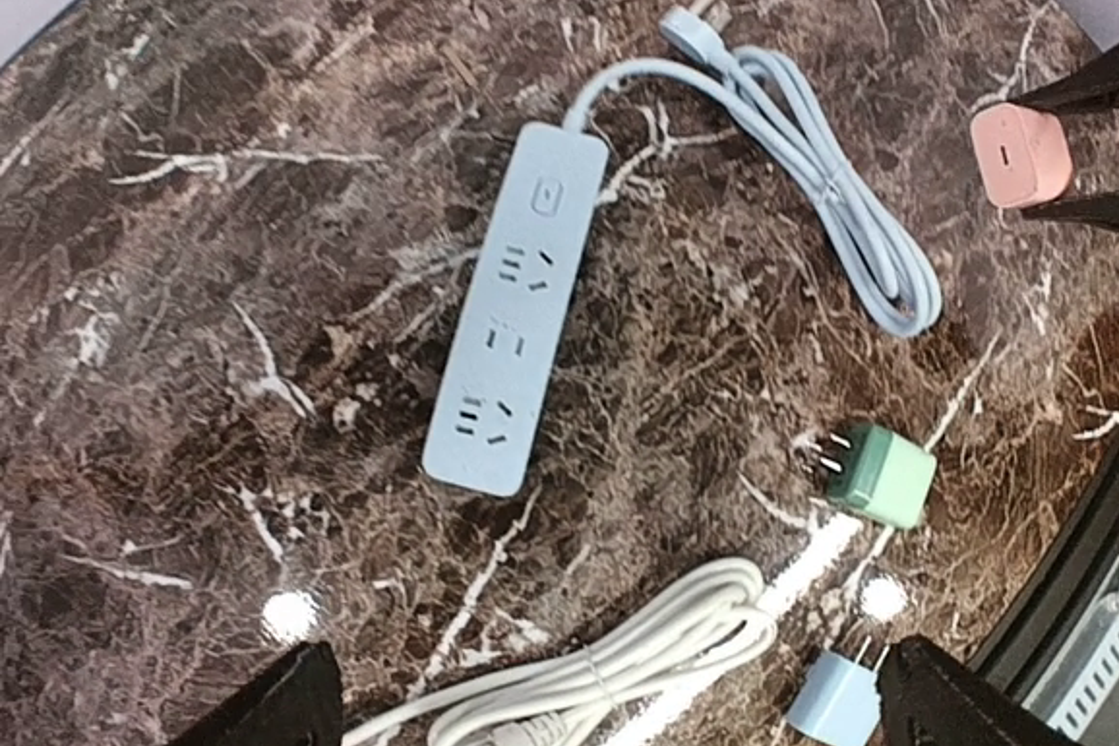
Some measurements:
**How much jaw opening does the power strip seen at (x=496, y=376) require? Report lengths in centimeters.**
4.4 centimeters

